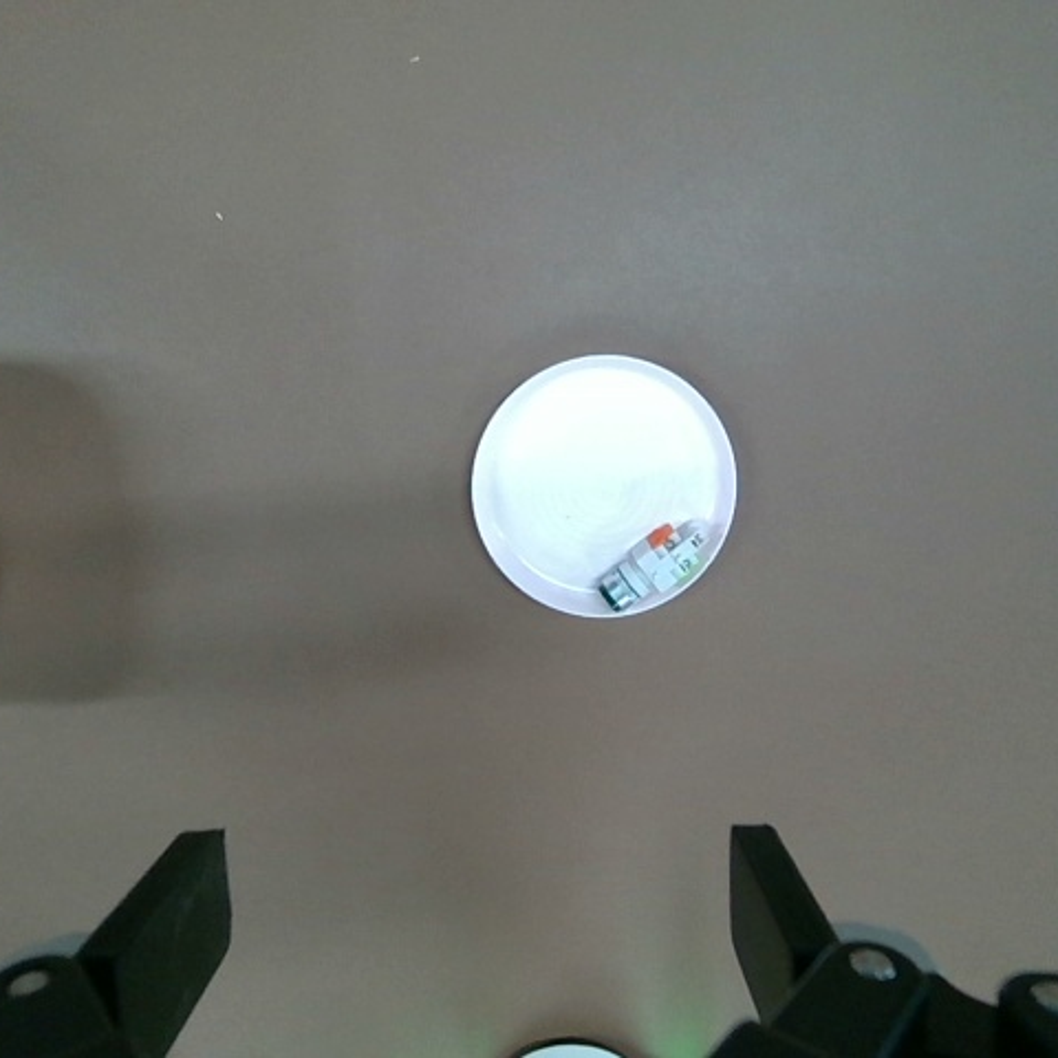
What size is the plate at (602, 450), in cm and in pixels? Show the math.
Real span ≈ 18.4 cm
Edges: (472, 486), (735, 486)
Apparent span = 735 - 472 = 263 px
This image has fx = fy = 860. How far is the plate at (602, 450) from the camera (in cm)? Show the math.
Depth = focal length * real span / apparent span = 860 * 18.4 / 263 = 60.2 cm
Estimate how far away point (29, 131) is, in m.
0.57
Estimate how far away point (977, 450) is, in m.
0.60
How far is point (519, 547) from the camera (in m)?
0.62
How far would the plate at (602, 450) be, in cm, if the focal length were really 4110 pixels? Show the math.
Depth = focal length * real span / apparent span = 4110 * 18.4 / 263 = 287.5 cm
